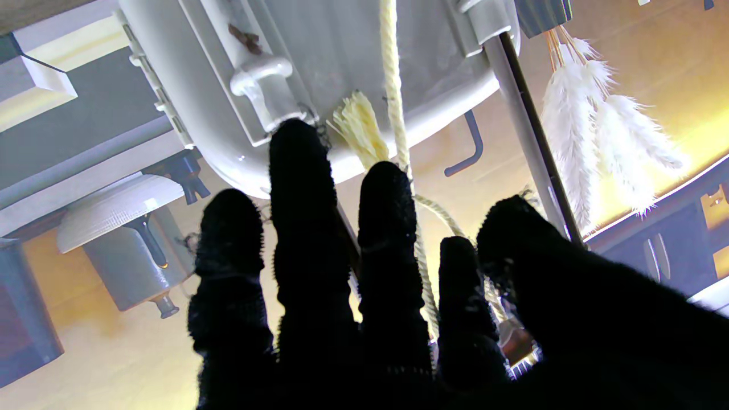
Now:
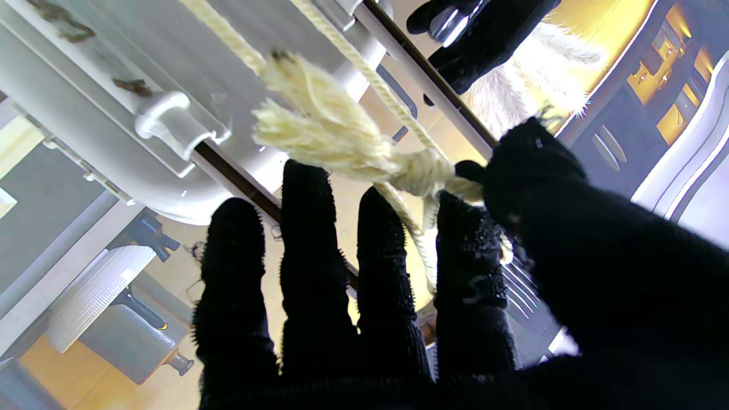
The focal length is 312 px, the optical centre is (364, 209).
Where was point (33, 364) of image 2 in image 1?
[33, 253]
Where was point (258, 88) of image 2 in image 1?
[366, 81]
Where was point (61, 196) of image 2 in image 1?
[119, 107]
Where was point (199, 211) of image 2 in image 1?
[260, 180]
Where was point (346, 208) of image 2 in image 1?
hidden
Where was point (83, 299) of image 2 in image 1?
[101, 210]
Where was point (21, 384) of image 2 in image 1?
[14, 267]
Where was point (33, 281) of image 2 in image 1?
[63, 176]
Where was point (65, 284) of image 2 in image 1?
[91, 190]
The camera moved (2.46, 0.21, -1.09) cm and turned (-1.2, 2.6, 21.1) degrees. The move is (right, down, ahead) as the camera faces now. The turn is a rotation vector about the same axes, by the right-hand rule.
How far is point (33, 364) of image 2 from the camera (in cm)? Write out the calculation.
In image 1: (33, 253)
Lens distortion: too large to triangulate
Estimated depth ≈ 33.7 cm
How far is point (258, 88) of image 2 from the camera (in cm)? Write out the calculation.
In image 1: (366, 81)
Lens distortion: small
Corrected for the turn = (366, 81) rotated by (1.2, -2.6, -21.1) degrees = (304, 83)
Parallax in x = 304 − 258 = 46 px
Pixels from centre = 304 − 364 = -60 px
Depth = (focal length × move right − pixels from centre × move ahead) ÷ parallax = (312 × 2.46 − (-60) × (-1.09)) ÷ 46 = (767.52 − 65.4) ÷ 46 = 702.12 ÷ 46 = 15.3 cm
